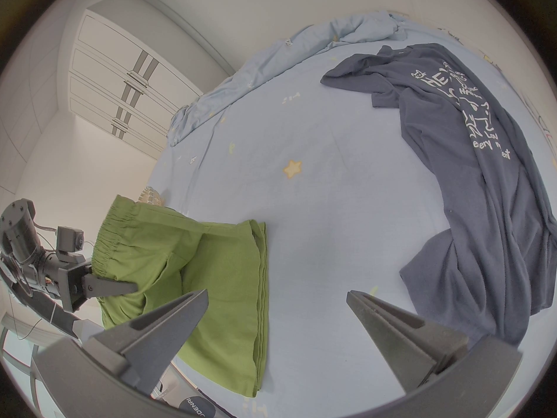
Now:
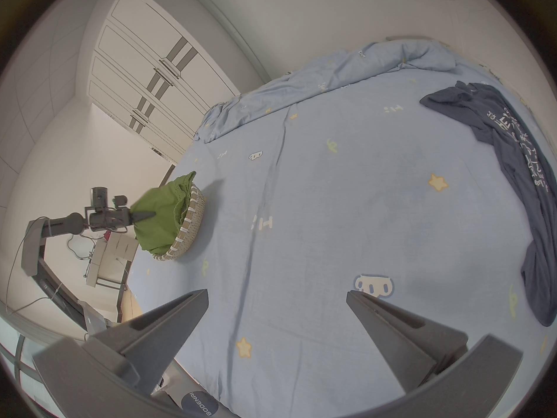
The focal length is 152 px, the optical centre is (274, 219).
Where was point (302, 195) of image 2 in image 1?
[203, 193]
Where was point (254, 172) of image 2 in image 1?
[187, 176]
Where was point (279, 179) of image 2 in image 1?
[197, 181]
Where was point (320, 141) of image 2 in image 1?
[226, 143]
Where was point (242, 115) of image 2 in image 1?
[194, 120]
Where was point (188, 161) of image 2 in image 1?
[160, 164]
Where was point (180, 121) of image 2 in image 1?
[155, 124]
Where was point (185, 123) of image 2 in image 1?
[160, 125]
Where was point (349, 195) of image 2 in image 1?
[224, 191]
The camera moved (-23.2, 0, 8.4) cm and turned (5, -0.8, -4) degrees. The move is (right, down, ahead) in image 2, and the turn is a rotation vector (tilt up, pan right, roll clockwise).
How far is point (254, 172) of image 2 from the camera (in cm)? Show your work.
In image 1: (187, 176)
Lens distortion: too large to triangulate
Depth: about 41.4 cm
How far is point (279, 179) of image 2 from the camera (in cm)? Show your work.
In image 1: (197, 181)
Lens distortion: too large to triangulate
Depth: about 35.0 cm
